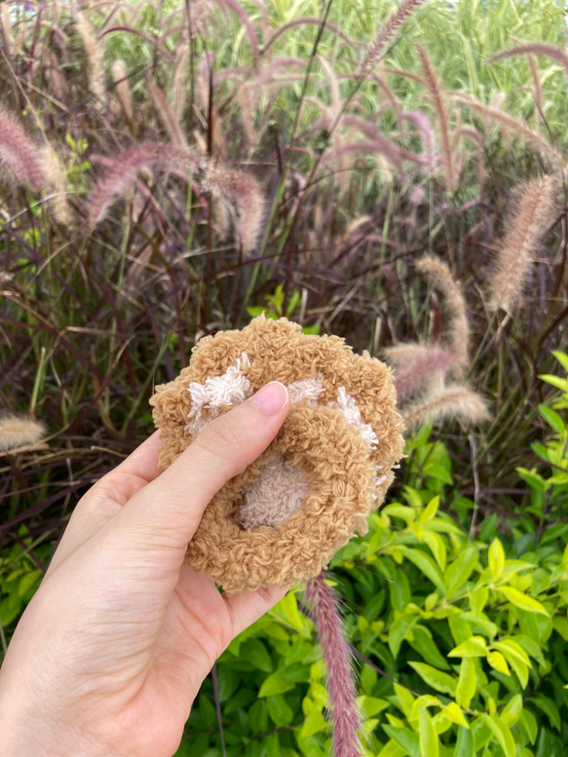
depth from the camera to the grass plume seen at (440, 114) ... 84.0 cm.
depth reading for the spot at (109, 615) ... 46.0 cm.
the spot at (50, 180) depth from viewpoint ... 70.6 cm.
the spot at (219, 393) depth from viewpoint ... 46.6 cm.
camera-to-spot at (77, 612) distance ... 45.9 cm.
